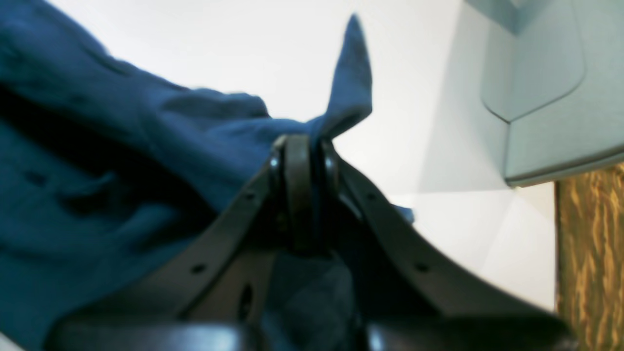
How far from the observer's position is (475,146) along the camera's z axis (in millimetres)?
370

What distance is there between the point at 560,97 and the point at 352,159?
29.9 centimetres

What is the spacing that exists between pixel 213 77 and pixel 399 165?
22.3 cm

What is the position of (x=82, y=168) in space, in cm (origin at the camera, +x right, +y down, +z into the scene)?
(-15.8, -0.5, 18.2)

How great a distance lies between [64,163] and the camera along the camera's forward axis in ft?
0.591

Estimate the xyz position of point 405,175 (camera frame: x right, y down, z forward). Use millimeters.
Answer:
(109, 0, 314)

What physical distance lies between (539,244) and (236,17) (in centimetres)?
48.2

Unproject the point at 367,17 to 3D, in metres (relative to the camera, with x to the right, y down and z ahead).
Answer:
(0.076, -0.217, 0.366)

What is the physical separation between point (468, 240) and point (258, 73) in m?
0.309

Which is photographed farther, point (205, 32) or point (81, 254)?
point (205, 32)

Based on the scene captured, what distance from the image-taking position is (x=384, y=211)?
7.4 centimetres

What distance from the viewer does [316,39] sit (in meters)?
0.324

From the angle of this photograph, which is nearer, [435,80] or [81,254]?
[81,254]

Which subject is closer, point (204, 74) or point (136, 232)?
point (136, 232)

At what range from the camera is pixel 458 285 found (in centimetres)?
5.1

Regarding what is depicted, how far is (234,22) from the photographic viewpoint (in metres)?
0.290

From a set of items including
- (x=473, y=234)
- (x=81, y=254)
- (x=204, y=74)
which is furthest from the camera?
(x=473, y=234)

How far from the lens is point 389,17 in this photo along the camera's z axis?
1.254 feet

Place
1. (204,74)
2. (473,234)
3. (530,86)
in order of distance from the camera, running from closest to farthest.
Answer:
(204,74) < (473,234) < (530,86)

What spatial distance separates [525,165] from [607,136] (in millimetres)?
85

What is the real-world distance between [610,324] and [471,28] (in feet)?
1.624

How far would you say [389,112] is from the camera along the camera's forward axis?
0.332 m

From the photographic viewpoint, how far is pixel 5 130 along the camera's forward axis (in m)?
0.173
